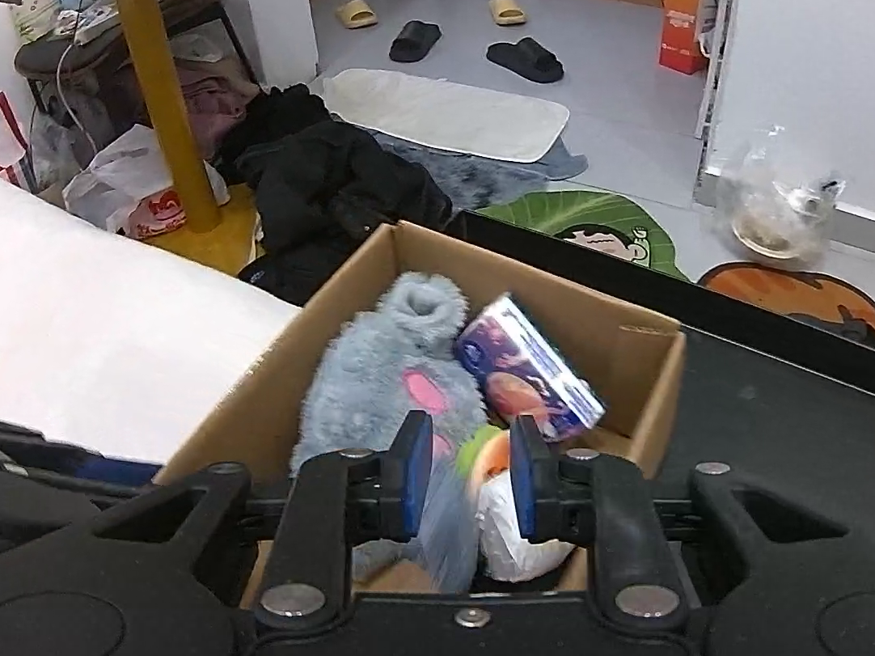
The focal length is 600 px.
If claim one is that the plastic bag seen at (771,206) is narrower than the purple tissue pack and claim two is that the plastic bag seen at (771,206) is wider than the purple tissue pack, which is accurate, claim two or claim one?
claim two
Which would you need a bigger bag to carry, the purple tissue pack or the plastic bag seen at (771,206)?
the plastic bag
